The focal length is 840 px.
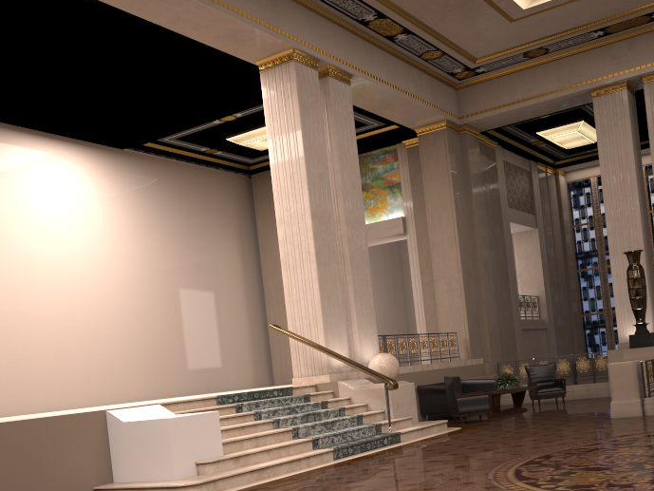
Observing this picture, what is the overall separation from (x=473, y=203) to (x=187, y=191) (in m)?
6.60

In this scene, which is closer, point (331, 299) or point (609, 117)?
point (331, 299)

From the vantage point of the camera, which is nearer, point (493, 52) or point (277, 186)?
point (277, 186)

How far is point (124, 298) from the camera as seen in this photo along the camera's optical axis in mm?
17652

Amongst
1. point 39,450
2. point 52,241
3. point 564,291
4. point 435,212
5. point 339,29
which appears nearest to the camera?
point 39,450

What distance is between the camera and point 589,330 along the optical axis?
2473cm

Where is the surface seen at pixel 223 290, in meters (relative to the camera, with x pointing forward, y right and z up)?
(20.38, -2.50, -1.08)

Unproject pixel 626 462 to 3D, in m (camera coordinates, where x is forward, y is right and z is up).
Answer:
(7.37, 2.74, -1.95)

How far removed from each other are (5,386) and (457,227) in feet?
32.2

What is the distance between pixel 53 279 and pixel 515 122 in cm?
1075

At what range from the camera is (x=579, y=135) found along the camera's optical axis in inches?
838

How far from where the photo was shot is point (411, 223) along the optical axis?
20051 millimetres

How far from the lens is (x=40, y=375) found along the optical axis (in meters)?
15.5

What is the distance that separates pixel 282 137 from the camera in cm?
1417

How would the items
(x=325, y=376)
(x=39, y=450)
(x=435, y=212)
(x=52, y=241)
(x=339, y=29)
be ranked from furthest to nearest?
1. (x=435, y=212)
2. (x=52, y=241)
3. (x=339, y=29)
4. (x=325, y=376)
5. (x=39, y=450)

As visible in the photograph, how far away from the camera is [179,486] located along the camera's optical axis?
321 inches

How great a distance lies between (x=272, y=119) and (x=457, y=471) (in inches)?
313

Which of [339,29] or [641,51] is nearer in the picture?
[339,29]

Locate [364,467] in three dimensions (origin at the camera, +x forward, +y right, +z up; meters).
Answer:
(9.13, 0.41, -2.47)

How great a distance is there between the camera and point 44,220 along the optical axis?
53.6ft

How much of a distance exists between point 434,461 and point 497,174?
1320 cm

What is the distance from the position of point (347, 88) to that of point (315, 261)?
11.7 feet

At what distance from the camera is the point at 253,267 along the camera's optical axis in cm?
2155
